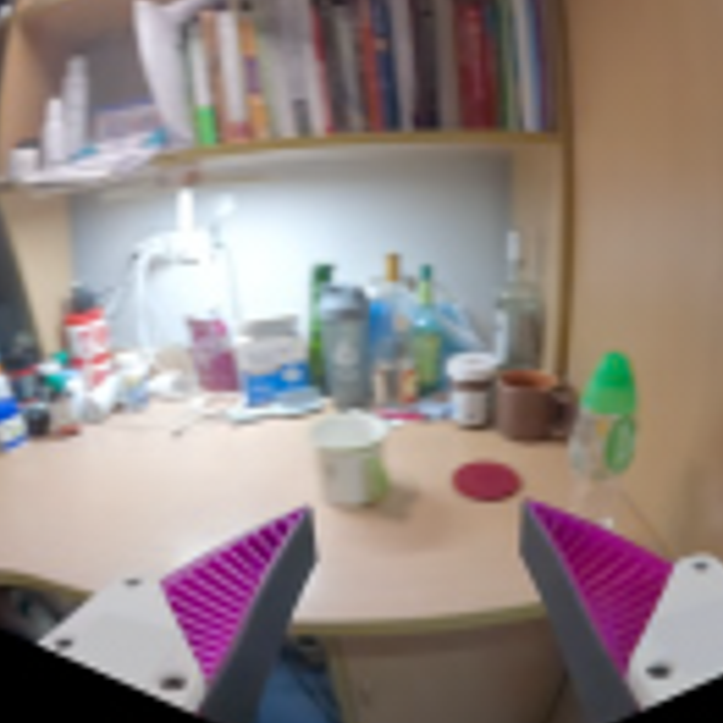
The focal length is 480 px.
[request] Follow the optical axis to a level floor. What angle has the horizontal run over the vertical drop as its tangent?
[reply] 71°.
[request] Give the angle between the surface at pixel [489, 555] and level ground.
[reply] 0°.
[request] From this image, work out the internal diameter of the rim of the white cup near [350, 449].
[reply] 0.09 m.
